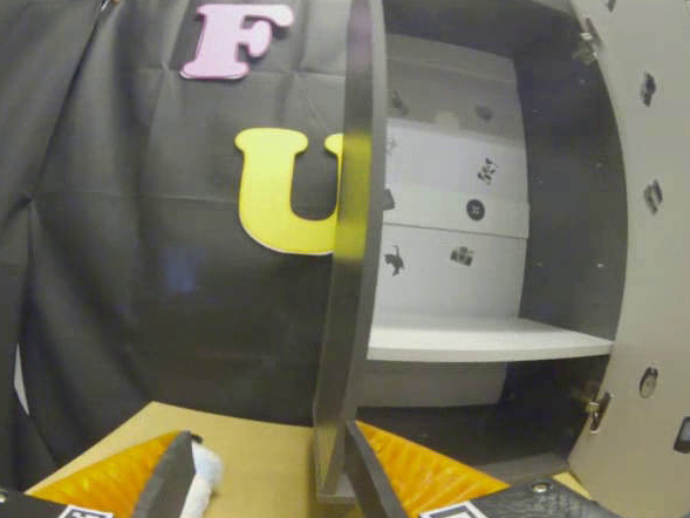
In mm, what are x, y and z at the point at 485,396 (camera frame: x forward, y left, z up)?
(648, -283, -298)

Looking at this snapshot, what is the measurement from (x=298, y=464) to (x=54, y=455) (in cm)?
79.3

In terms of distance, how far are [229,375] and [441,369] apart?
0.46 meters

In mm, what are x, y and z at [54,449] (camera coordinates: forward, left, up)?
(711, 798, -666)

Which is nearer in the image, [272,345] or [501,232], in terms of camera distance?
[501,232]

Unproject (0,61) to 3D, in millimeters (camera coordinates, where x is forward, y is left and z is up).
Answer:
(474, 782, 539)

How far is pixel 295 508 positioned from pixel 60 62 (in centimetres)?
131.5

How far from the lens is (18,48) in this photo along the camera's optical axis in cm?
51.5

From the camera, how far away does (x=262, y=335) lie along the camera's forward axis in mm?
787

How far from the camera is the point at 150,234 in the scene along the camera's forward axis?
0.76 metres

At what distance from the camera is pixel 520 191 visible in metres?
0.69

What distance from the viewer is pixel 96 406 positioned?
0.74 meters

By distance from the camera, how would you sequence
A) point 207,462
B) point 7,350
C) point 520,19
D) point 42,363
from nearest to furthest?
point 207,462 → point 520,19 → point 7,350 → point 42,363

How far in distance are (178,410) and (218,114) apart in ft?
2.69

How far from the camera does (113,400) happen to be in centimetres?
74.6

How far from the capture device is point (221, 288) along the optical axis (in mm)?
781

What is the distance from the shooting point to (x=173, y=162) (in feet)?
2.57

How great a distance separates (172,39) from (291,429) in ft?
3.94

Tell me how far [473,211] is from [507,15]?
44.1 cm

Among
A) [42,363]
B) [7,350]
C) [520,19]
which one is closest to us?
[520,19]

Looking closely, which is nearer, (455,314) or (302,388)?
(455,314)

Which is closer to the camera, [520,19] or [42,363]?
[520,19]

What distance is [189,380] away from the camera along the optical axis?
772mm
